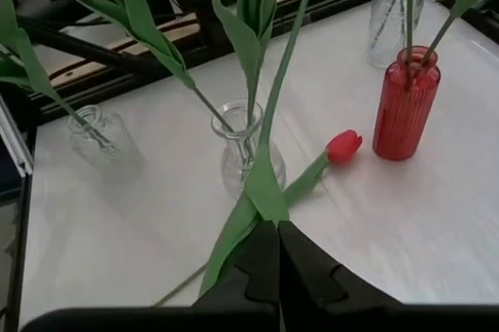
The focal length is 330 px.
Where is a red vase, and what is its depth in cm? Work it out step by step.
Position in the image: (405, 105)
Edge pixels: (381, 94), (429, 110)
Size in the image = √((429 - 381)² + (110 - 94)²) = 51 px
Real size ≈ 5.0 cm
Distance from the camera = focal length × real size / size in the image = 330 × 5.0 / 51 = 32.4 cm
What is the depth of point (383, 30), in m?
0.457
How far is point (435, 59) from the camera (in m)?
0.308
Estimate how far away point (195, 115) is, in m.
0.540
